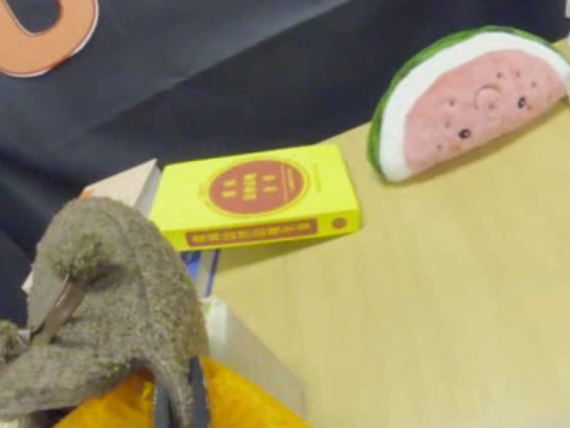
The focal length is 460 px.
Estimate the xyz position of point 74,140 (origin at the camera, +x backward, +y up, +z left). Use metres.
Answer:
(-0.823, 0.162, 0.416)

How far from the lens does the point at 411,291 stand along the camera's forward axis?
452mm

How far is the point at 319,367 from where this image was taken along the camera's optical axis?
42.1 centimetres

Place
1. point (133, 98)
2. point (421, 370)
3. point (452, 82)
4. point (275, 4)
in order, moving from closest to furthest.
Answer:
1. point (421, 370)
2. point (452, 82)
3. point (275, 4)
4. point (133, 98)

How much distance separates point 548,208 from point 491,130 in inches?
5.59

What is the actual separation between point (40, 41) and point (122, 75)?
0.180m

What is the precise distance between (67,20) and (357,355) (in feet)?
2.492

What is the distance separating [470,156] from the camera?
1.857 ft

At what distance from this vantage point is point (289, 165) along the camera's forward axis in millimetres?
616

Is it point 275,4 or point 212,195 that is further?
point 275,4

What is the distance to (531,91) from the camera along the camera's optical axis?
495 millimetres

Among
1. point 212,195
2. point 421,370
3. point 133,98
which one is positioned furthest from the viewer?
point 133,98

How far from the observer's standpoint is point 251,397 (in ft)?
0.403

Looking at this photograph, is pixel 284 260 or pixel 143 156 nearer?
pixel 284 260

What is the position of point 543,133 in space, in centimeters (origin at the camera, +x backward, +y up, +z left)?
(-52.8, 10.6, -35.3)

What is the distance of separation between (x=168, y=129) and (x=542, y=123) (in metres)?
0.647

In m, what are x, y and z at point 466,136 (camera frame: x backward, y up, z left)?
(-0.527, 0.101, -0.229)

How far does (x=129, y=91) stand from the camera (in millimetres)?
769

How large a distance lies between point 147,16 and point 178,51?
0.092 m

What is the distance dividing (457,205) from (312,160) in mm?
215

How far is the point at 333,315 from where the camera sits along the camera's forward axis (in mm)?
469

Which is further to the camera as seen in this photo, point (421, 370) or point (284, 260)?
point (284, 260)

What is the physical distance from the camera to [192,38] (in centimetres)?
71.7
